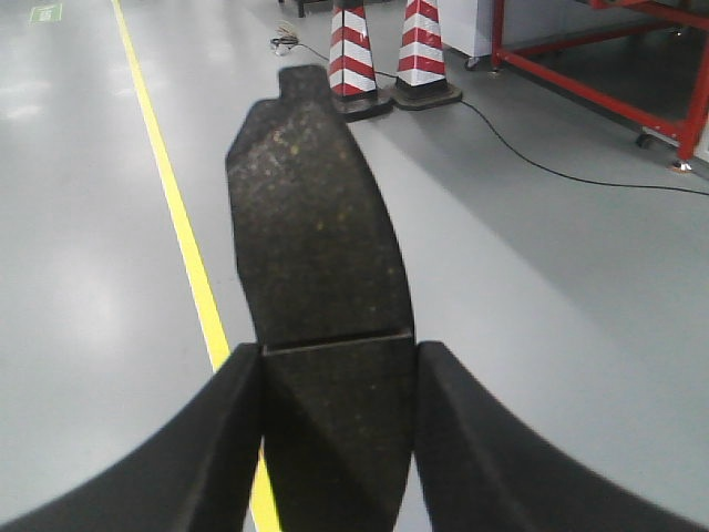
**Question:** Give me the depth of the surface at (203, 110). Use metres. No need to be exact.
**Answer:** 2.94 metres

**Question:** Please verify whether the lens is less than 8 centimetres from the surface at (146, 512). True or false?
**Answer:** true

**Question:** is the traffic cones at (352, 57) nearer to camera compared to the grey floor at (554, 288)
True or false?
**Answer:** false

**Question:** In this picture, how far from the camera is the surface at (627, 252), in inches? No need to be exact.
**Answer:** 69 inches

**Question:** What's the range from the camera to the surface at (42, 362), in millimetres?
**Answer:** 1512 millimetres

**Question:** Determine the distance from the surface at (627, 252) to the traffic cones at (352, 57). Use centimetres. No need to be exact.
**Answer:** 155 centimetres

